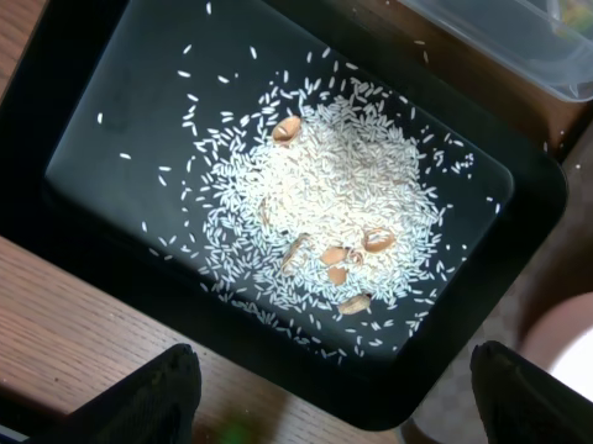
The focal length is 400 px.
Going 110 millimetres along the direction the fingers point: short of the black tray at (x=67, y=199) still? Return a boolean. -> True
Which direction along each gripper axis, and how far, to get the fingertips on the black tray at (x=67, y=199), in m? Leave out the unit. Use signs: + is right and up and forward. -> [-0.160, -0.021, 0.151]
